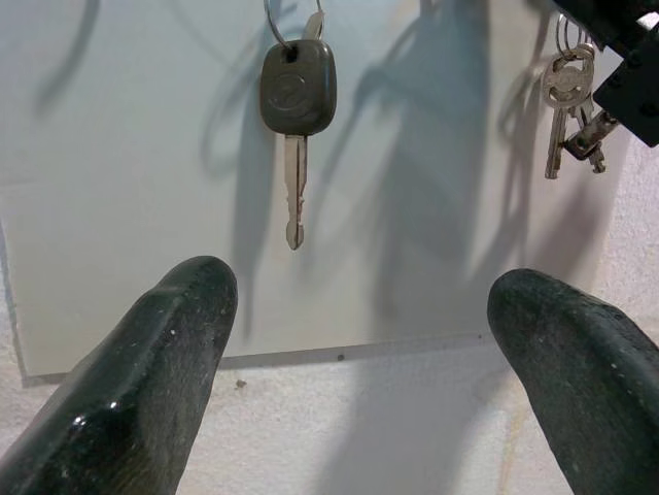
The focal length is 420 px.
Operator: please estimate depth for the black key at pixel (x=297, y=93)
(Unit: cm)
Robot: 15.5
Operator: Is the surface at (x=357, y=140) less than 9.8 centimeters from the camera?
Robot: no
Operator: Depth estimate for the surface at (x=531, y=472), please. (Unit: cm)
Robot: 28.2
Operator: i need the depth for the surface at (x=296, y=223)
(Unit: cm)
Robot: 17.5
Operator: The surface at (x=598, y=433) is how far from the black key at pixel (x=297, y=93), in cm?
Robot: 13.6
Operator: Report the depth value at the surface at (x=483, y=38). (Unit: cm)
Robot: 17.8
